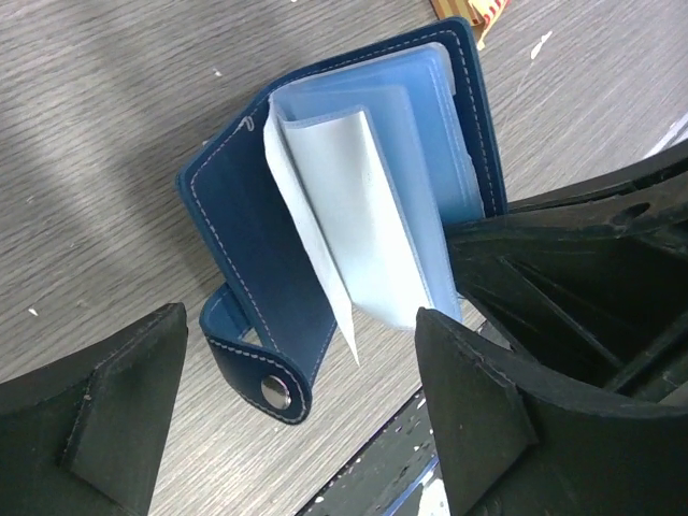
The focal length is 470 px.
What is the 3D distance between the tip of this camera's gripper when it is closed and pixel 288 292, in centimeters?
1.5

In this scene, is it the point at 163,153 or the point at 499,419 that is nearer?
the point at 499,419

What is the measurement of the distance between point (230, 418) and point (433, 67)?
16.5cm

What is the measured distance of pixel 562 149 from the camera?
1.138 ft

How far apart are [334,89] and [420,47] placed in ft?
0.091

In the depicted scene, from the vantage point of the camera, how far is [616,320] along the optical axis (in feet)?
0.454

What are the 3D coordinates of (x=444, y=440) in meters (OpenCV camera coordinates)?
(0.026, 0.047, 0.122)

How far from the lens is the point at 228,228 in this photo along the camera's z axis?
0.452 ft

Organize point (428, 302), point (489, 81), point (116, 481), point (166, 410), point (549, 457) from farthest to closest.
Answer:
point (489, 81), point (428, 302), point (166, 410), point (116, 481), point (549, 457)

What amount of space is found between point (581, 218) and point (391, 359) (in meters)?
0.159

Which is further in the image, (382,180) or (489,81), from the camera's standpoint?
(489,81)

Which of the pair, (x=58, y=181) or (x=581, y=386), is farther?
(x=58, y=181)

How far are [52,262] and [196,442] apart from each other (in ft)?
0.325

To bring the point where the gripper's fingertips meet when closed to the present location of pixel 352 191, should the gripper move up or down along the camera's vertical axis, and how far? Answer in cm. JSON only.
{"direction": "up", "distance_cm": 3.8}

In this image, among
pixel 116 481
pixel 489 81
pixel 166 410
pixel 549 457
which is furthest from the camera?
pixel 489 81

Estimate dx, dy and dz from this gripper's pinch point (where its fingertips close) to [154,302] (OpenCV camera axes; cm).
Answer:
(-5.7, -0.2, 2.2)

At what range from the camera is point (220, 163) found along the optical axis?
135mm

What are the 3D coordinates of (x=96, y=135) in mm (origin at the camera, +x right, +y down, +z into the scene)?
(-81, -40, 145)

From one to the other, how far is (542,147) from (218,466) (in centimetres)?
28.3

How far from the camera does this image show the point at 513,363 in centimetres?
9.8

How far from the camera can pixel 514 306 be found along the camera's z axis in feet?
0.531

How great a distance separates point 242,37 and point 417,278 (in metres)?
0.110

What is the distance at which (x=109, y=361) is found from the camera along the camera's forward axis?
0.303 feet

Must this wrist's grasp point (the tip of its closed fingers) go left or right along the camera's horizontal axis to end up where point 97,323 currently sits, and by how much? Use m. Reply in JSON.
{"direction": "left", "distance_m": 0.073}

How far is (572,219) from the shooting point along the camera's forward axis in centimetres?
13.7

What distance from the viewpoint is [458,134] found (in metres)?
0.146

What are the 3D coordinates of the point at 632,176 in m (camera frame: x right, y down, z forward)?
(0.083, -0.023, 0.140)
